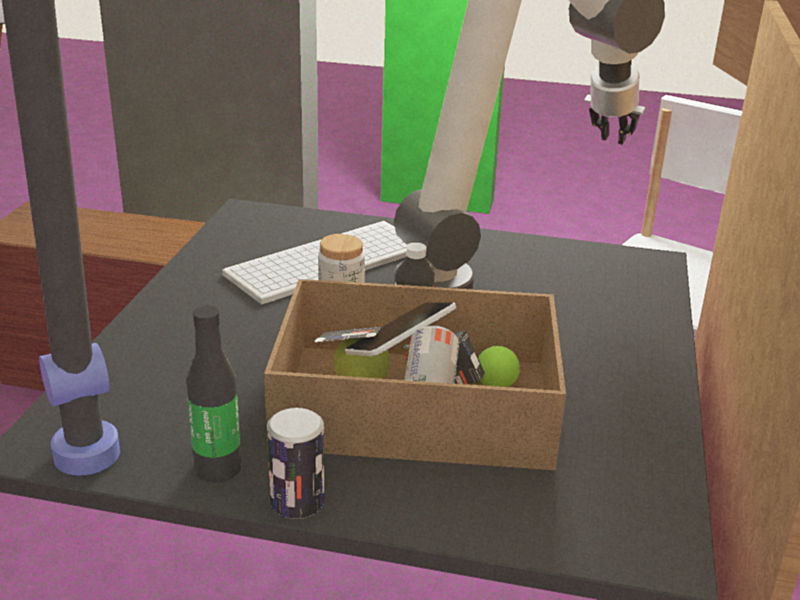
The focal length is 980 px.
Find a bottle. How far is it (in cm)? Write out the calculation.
Position in the image: (212, 402)
Edge pixels: (187, 396), (236, 392)
Size in the image = sqrt((236 - 187)**2 + (396 - 392)**2) = 49 px
Actual size ~ 5.8 cm
Distance = focal length * actual size / size in the image = 980 * 5.8 / 49 = 116.0 cm
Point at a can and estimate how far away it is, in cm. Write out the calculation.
Position in the image: (296, 463)
Edge pixels: (295, 408), (295, 518)
Size in the image = 518 - 408 = 110 px
Actual size ~ 13.3 cm
Distance = focal length * actual size / size in the image = 980 * 13.3 / 110 = 118.5 cm
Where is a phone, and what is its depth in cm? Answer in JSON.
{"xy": [400, 328], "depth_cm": 135.2}
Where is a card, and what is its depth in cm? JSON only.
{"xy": [348, 334], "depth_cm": 137.9}
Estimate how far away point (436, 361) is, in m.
1.284
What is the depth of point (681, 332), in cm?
159.7
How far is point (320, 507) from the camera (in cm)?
118.9
